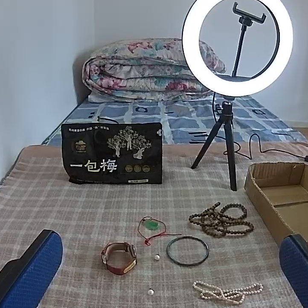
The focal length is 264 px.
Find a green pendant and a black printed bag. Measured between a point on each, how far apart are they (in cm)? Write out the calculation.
Green pendant: at (151, 226), depth ≈ 48.4 cm
Black printed bag: at (112, 154), depth ≈ 59.5 cm
Gap in the image plane ≈ 16.9 cm
Depth gap = 59.5 - 48.4 = 11.1 cm
Distance = √(gap in the image plane² + depth gap²) = √(16.9² + 11.1²) = 20.2 cm
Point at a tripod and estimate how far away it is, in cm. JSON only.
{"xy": [229, 119], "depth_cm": 60.2}
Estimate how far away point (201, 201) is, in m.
0.56
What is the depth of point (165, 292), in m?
0.35
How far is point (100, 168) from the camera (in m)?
0.60
